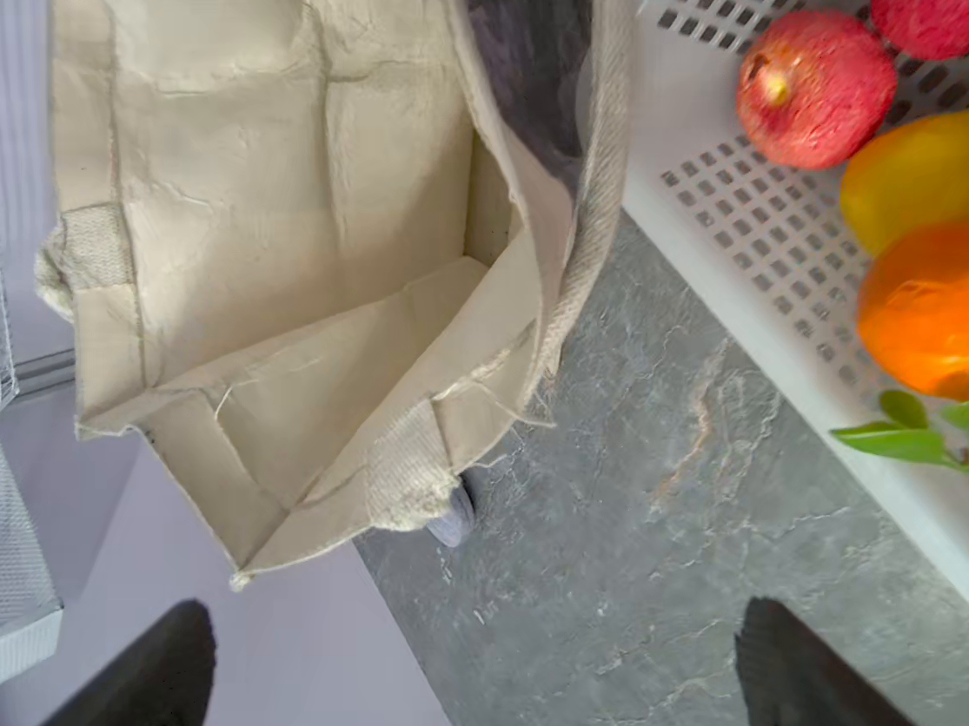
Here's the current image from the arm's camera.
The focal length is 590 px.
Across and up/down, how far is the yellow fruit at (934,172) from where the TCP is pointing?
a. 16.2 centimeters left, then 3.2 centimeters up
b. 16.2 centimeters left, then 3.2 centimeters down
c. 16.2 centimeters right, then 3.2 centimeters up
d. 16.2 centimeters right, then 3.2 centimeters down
c
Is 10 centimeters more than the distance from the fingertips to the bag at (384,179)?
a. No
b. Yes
a
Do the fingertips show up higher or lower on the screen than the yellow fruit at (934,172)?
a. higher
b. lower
b
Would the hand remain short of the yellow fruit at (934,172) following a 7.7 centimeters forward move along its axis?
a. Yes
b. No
a
